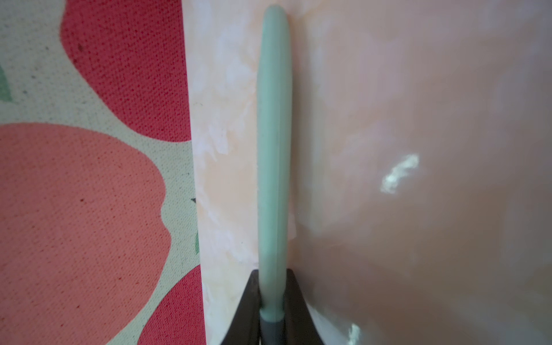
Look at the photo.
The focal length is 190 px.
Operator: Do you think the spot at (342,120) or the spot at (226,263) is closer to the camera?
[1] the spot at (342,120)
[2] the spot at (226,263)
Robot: 1
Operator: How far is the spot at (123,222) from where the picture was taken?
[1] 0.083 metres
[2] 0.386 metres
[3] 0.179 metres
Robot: 3
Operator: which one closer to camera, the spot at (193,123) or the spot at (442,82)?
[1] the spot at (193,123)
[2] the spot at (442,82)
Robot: 2
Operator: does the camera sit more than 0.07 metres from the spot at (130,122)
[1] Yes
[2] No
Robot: 1
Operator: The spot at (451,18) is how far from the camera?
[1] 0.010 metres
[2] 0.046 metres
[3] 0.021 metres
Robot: 2
